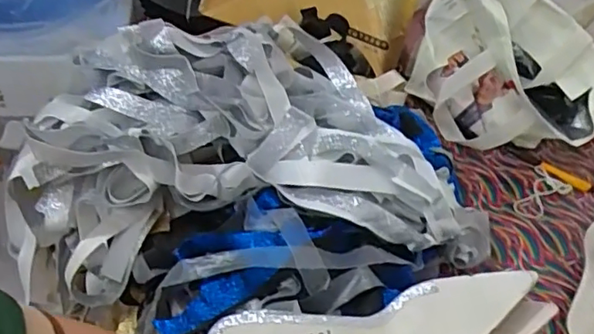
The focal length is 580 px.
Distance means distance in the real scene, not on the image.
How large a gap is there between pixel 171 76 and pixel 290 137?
0.138m

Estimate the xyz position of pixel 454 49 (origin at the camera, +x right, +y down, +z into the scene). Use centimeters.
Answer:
(23.0, -17.1, 86.7)

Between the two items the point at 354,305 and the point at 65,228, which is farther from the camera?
the point at 65,228

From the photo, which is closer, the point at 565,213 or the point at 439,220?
the point at 439,220

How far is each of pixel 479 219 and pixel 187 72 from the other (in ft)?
1.121

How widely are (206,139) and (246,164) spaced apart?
6.6cm

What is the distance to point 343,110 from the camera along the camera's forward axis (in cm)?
63.6

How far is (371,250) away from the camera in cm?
56.5

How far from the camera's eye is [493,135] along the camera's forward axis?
796 mm

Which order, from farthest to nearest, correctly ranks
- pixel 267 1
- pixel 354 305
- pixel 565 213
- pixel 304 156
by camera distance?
pixel 267 1 → pixel 565 213 → pixel 304 156 → pixel 354 305

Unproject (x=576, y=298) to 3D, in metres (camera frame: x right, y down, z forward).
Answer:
(0.286, 0.135, 0.601)

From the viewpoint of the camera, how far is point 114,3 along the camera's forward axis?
80.1 centimetres

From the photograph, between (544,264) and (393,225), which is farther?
(544,264)

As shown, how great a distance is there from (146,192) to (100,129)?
8.6 cm

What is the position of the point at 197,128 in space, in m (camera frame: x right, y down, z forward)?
(-0.107, -0.041, 0.623)

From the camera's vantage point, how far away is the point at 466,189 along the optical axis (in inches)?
30.74

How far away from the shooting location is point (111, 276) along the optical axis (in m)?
0.629

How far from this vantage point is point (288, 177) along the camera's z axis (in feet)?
1.930

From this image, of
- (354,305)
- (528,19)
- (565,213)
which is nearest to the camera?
(354,305)

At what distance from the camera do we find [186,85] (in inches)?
23.45

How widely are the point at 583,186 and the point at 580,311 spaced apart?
25.7cm

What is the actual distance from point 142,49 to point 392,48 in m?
0.481

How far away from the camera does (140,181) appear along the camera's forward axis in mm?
611
